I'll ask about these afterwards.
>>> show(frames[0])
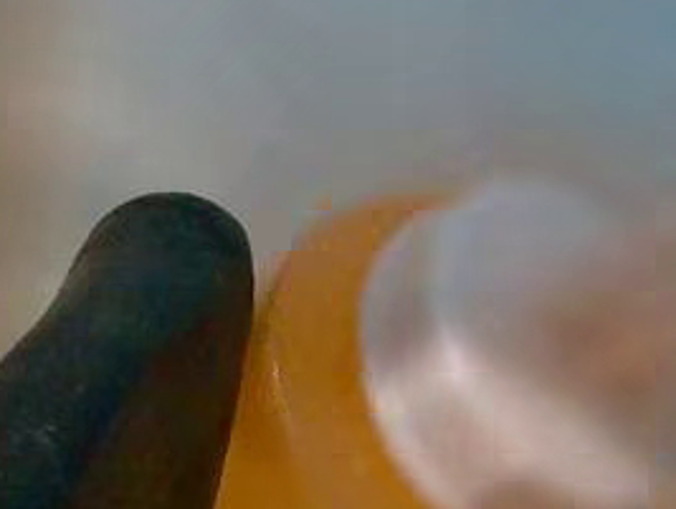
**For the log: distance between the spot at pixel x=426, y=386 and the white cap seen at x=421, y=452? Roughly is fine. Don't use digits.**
Six millimetres

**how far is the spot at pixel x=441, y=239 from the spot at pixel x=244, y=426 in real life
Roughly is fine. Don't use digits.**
Twenty-six millimetres

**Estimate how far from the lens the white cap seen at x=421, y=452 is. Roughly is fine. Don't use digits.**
Ninety-five millimetres

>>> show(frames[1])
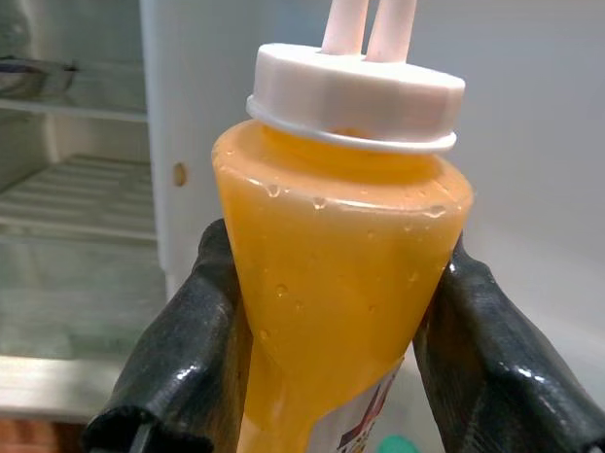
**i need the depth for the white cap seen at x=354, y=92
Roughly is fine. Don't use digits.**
Fifty-six millimetres

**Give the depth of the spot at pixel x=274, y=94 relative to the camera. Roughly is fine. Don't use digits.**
Sixty-two millimetres

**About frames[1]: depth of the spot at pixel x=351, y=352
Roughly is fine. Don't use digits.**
Seventy-one millimetres

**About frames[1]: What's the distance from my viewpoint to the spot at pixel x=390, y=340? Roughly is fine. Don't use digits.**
Seventy-three millimetres

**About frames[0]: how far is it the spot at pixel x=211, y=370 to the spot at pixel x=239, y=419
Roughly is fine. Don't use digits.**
Seventeen millimetres

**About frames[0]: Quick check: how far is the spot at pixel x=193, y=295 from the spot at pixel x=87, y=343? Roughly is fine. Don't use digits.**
Eleven millimetres

